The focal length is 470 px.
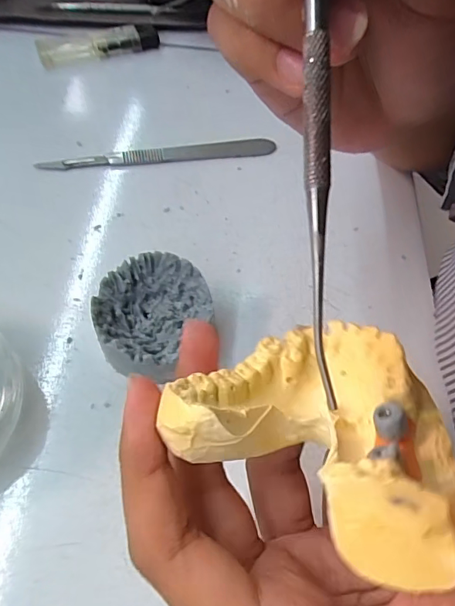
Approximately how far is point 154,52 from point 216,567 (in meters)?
0.334

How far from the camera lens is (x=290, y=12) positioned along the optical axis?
0.095 metres

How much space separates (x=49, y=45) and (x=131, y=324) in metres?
0.227

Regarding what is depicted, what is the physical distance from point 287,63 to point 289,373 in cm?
7.8

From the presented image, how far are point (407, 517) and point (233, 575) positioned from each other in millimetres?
53

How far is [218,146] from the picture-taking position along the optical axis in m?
0.285

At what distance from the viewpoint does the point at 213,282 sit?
0.237 meters

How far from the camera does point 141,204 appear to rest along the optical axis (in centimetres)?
25.9

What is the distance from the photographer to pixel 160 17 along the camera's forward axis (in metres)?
0.341

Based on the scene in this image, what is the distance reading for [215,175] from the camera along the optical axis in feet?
0.892

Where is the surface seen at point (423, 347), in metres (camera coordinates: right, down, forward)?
(0.097, 0.022, 0.232)

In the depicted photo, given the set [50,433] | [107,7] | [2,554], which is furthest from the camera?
[107,7]

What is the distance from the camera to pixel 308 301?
233 millimetres

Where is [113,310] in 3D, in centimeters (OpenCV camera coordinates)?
(-5.0, 0.3, 20.3)

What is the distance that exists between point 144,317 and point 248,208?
92 millimetres

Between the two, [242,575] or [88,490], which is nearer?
[242,575]

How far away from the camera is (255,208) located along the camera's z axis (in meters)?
0.262

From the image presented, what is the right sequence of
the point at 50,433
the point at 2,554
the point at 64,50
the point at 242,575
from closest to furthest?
the point at 242,575 < the point at 2,554 < the point at 50,433 < the point at 64,50

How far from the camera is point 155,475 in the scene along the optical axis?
0.375 feet

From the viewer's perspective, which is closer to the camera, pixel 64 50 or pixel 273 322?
pixel 273 322

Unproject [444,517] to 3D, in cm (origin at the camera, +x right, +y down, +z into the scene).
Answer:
(3.7, 3.6, 7.9)

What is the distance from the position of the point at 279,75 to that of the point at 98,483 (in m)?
0.160

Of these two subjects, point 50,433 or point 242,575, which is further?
point 50,433
